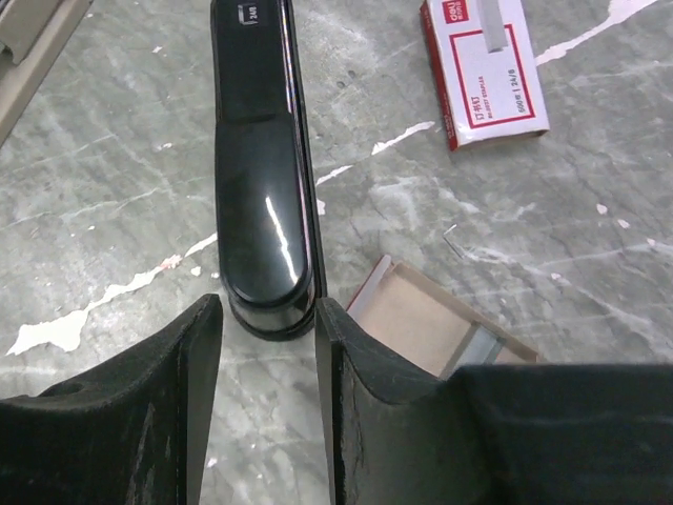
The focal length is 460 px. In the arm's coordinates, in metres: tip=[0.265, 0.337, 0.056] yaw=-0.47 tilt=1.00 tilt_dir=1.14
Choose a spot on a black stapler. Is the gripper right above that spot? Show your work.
Black stapler: pixel (266, 215)
Spot straight below the gripper: (268, 307)
Error right in the image: about 0.001 m
Error up in the image: about 0.027 m
Image right, in the arm's axes = (cos(yaw), sin(yaw)) = (cos(-0.47), sin(-0.47)) = (0.892, -0.453)
Image up, in the arm's axes = (-sin(yaw), cos(yaw)) = (0.453, 0.892)
Move = error right * image right + error up * image up = 0.001 * (0.892, -0.453) + 0.027 * (0.453, 0.892) = (0.013, 0.024) m
New position = tip + move = (0.265, 0.337) + (0.013, 0.024) = (0.278, 0.361) m
Length of the move = sqrt(0.013^2 + 0.024^2) = 0.027 m
Lined up (within 0.02 m)? 0.027 >= 0.02, so no
